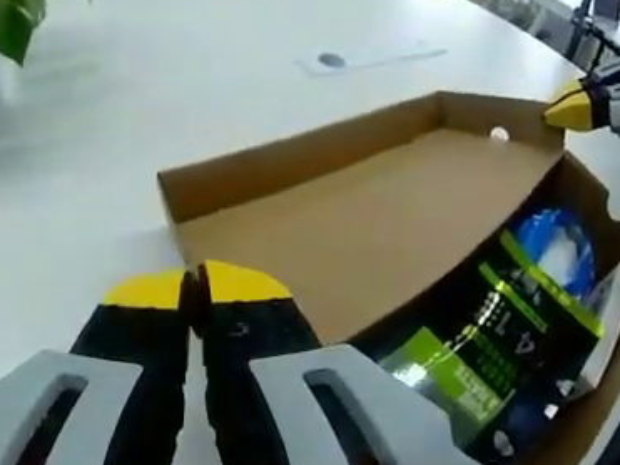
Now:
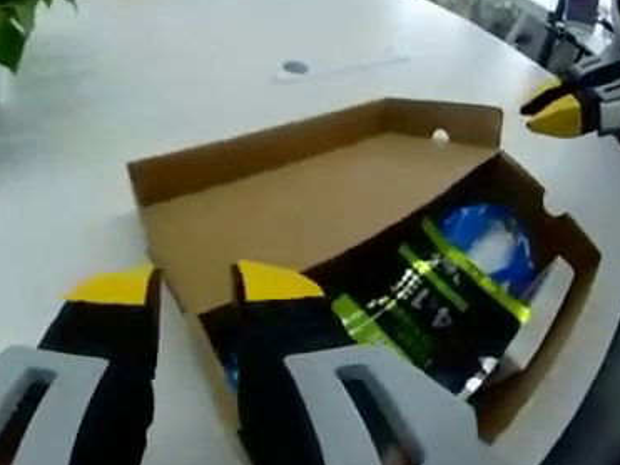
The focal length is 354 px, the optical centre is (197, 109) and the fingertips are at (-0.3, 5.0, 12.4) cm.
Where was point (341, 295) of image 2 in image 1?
[420, 328]
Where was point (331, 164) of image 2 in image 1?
[388, 168]
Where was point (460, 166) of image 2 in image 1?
[530, 169]
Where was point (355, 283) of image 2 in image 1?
[435, 313]
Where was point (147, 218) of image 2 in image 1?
[184, 234]
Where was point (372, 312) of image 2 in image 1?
[455, 344]
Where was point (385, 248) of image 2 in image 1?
[468, 269]
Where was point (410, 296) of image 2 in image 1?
[493, 322]
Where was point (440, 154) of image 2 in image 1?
[501, 154]
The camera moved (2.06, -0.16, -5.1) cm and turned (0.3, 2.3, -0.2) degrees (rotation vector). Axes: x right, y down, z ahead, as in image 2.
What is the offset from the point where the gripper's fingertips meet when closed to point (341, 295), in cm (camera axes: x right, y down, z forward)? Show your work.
Same point in image 1: (420, 328)
Lens distortion: too large to triangulate
Depth: about 18.5 cm
Right of the camera: about 9.0 cm
Down from the camera: about 11.5 cm
Offset = (right, down, depth) - fingertips = (9.0, 11.5, 18.5) - (-0.3, 5.0, 12.4) = (9.3, 6.5, 6.1) cm
Between the fingers? no
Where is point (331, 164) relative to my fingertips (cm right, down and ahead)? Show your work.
Same point in image 1: (388, 168)
Lens distortion: too large to triangulate
Depth: about 31.2 cm
Right of the camera: about 12.6 cm
Down from the camera: about 5.2 cm
Offset = (right, down, depth) - fingertips = (12.6, 5.2, 31.2) - (-0.3, 5.0, 12.4) = (12.9, 0.2, 18.8) cm
Between the fingers? no
